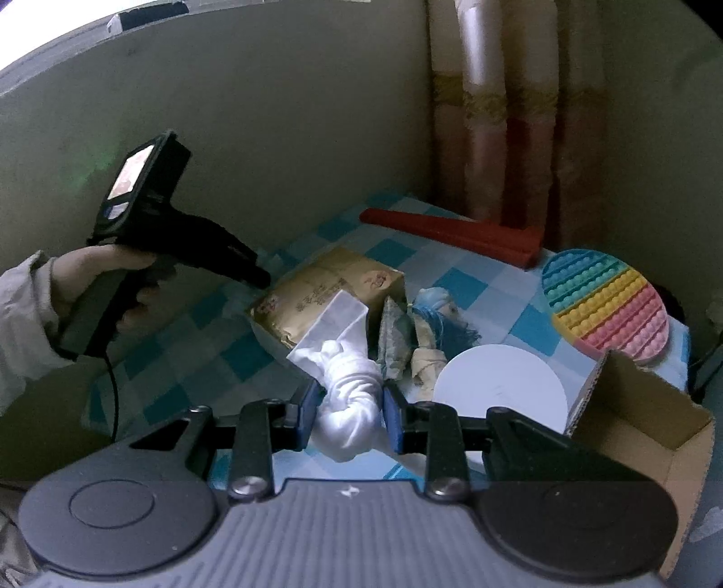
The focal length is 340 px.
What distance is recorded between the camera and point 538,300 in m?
0.349

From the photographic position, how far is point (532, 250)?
0.382 metres

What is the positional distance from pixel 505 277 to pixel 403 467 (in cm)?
26.5

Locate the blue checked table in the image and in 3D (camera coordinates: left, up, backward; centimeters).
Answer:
(190, 353), at (18.6, -4.9, -35.6)

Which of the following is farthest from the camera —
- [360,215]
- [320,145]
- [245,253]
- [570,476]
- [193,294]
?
[360,215]

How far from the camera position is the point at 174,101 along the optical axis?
0.278 m

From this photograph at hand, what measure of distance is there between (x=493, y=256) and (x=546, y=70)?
0.346m

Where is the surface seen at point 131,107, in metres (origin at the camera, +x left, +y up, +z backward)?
(0.230, 0.212, -0.247)

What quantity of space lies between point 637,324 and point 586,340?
0.089m

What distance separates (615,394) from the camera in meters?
0.216

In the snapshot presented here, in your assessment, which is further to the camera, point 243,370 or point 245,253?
point 243,370

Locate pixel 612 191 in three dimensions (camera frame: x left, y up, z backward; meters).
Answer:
(-0.782, 0.358, -0.742)

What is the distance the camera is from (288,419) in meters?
0.103

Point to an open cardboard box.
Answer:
[642, 425]

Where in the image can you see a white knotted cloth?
(348, 385)

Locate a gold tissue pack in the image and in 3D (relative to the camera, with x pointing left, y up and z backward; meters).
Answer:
[330,283], at (0.020, 0.026, -0.318)

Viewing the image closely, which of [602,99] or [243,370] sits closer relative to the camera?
[243,370]

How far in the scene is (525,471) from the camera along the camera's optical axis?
6.2 cm

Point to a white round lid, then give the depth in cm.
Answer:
(502,389), 20.4 cm

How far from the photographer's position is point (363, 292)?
11.92 inches

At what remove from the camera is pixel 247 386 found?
31.6 cm

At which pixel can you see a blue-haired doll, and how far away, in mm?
[434,330], 295 mm

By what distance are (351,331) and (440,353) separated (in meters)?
0.141
